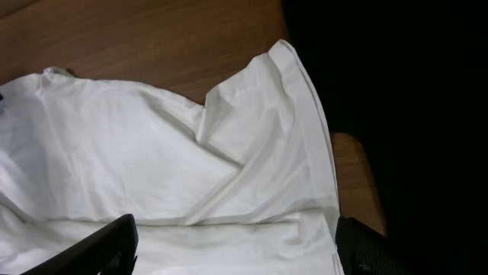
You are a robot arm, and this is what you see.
[request] what sideways move puts the gripper in line with the white garment seen at (116, 149) in cm? No need to be exact.
[reply] Looks like 20 centimetres left.
[request] What is the depth value of the black garment seen at (393, 54) in cm? No need to be exact.
[reply] Roughly 28 centimetres.
[request] fingertips to the white garment seen at (116, 149), forward component along the gripper's pointing direction only in cm? No need to be exact.
[reply] 26 centimetres forward.
[request] Distance and direction, both horizontal and vertical, from the gripper's aim to the black garment seen at (393, 54) in cm? No need to be exact.
[reply] I'd say 17 centimetres right and 4 centimetres up.
